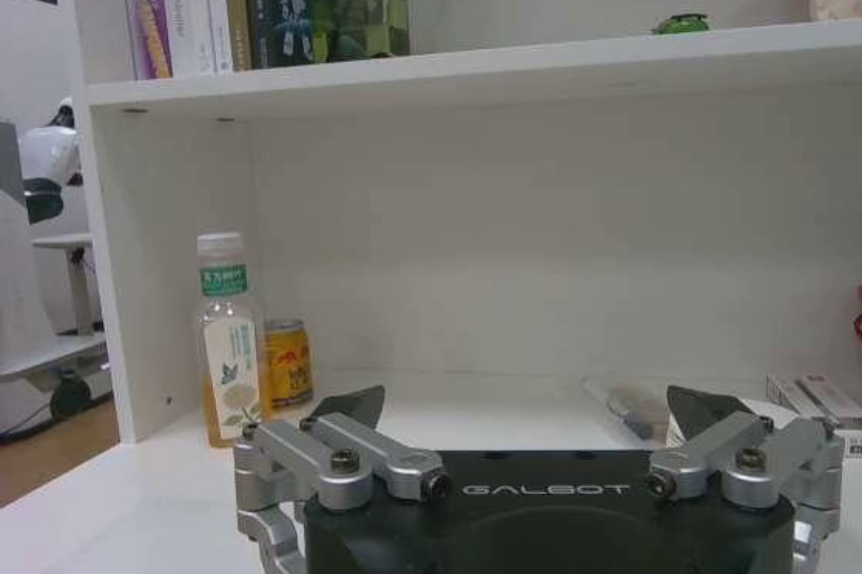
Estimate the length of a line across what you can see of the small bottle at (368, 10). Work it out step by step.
True size ≈ 7.4 cm
Opposite edges: (333, 10), (407, 10)
Size in pixels = 407 − 333 = 74 px
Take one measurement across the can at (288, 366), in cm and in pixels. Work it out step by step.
True size ≈ 9.3 cm
Opposite edges: (284, 320), (293, 404)
Size in pixels = √((293 − 284)² + (404 − 320)²) = 84 px
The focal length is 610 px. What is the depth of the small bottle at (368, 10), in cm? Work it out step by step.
Depth = focal length × true size / size in pixels = 610 × 7.4 / 74 = 61.0 cm
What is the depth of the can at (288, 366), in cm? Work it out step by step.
Depth = focal length × true size / size in pixels = 610 × 9.3 / 84 = 67.5 cm
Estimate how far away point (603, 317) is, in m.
0.708
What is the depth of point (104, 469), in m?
0.541
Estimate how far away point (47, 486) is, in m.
0.514
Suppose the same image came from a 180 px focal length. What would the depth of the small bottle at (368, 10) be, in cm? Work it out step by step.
Depth = focal length × true size / size in pixels = 180 × 7.4 / 74 = 18.0 cm
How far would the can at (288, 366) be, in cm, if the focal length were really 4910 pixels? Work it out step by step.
Depth = focal length × true size / size in pixels = 4910 × 9.3 / 84 = 543.6 cm
